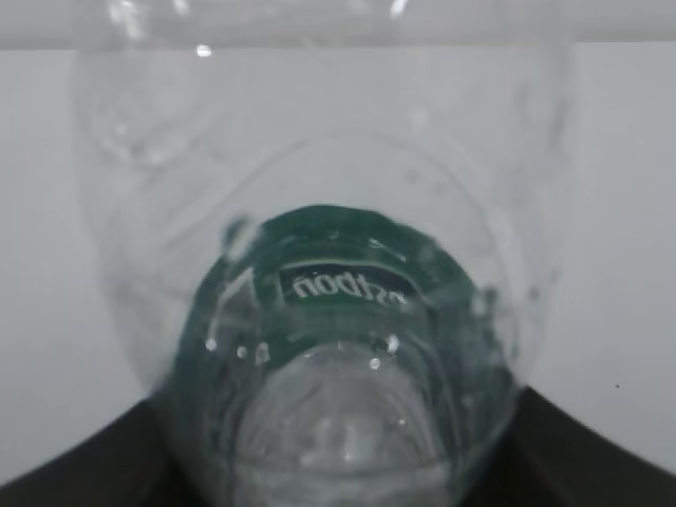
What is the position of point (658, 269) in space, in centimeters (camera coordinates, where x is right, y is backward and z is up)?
(11.7, -19.3, -1.3)

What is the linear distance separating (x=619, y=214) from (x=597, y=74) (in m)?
0.13

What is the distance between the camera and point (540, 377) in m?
0.16

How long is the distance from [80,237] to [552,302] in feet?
0.64

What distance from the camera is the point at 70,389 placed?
17.2cm

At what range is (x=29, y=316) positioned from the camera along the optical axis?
19.7 centimetres

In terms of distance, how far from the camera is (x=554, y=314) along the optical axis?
0.18 m

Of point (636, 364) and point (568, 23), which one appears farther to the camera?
point (568, 23)

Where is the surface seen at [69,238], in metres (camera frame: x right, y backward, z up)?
(-0.119, -0.229, -0.001)

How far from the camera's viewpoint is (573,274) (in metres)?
0.20

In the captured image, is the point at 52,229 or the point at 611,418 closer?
the point at 611,418

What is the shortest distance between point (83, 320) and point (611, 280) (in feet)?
0.64

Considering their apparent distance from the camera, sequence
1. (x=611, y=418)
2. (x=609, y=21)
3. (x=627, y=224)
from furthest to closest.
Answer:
1. (x=609, y=21)
2. (x=627, y=224)
3. (x=611, y=418)

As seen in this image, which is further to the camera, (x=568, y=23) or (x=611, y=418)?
(x=568, y=23)

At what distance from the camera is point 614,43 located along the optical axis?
342mm

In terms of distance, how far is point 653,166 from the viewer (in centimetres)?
24.0

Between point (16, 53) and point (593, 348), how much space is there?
1.409 ft

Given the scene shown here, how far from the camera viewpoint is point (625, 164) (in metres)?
0.24

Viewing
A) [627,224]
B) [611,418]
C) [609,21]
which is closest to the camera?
[611,418]

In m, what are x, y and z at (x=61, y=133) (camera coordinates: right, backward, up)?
(-0.159, -0.298, 0.058)

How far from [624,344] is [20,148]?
305mm

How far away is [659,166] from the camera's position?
24.0 centimetres

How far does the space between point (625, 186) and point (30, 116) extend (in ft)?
1.07
